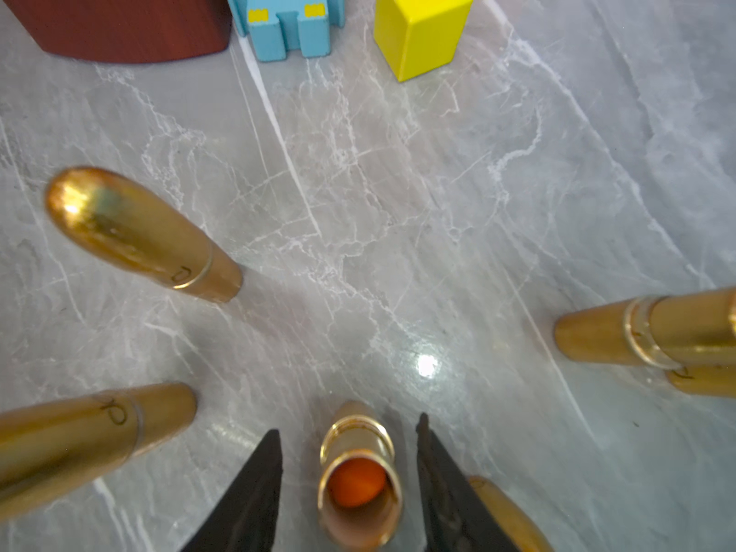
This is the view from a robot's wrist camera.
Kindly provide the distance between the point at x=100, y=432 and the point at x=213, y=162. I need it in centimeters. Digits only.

10.6

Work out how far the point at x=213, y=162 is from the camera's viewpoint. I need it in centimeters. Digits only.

13.5

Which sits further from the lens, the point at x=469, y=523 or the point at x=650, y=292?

point at x=650, y=292

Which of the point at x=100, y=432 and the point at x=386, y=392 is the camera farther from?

point at x=386, y=392

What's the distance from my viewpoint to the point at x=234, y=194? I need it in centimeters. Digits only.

13.2

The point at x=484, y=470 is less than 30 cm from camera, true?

yes

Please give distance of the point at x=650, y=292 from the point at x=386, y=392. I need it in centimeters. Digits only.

11.5

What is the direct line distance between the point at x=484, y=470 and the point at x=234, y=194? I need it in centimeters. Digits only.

14.2

